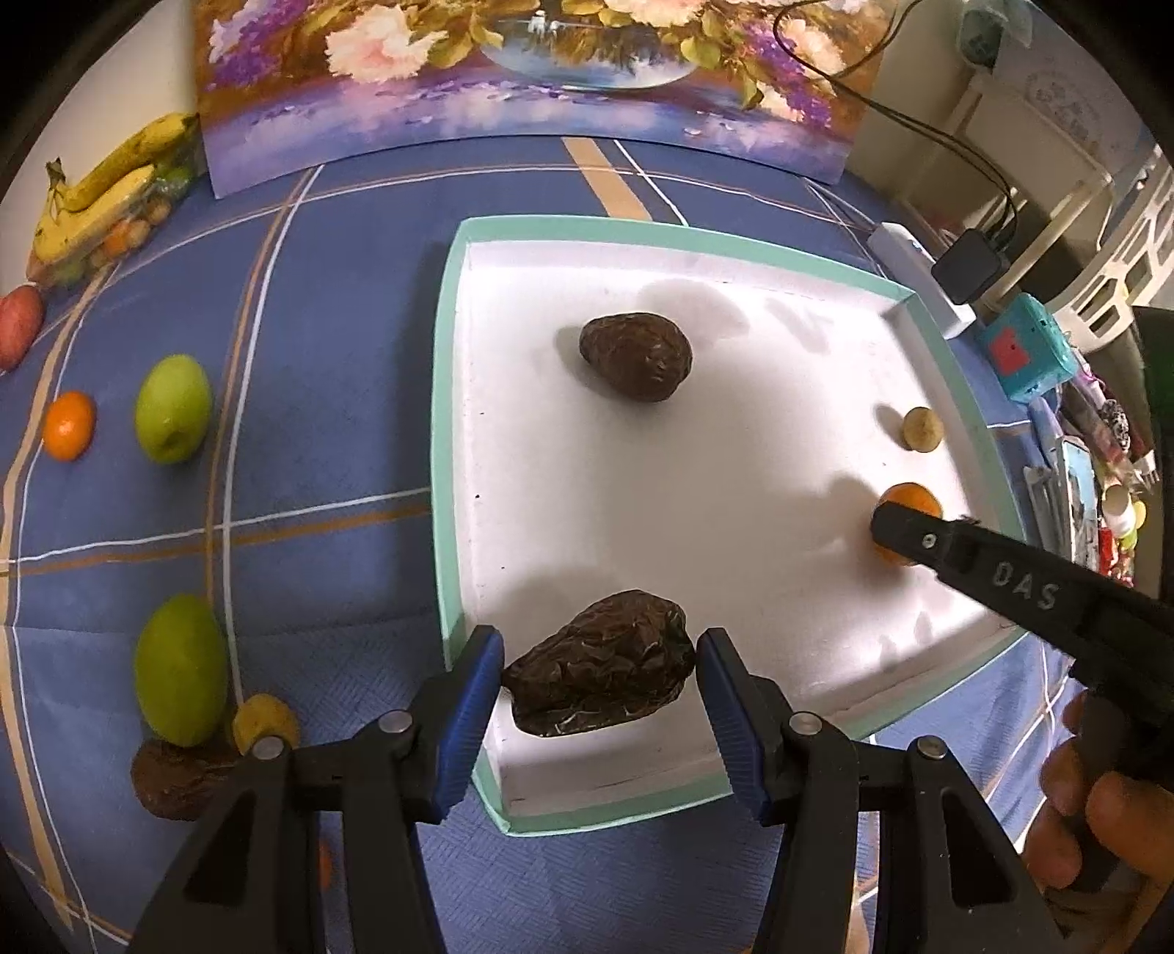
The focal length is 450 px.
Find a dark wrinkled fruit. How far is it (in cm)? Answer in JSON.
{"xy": [621, 660], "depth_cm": 10.3}
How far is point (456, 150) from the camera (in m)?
0.23
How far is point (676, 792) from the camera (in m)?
0.12
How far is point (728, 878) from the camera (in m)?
0.12
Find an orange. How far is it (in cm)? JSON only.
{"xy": [910, 494], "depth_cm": 16.0}
